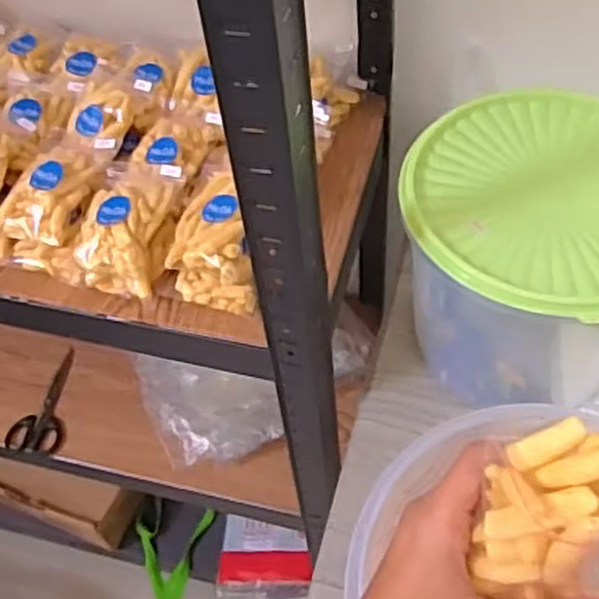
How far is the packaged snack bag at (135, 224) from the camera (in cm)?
62.0
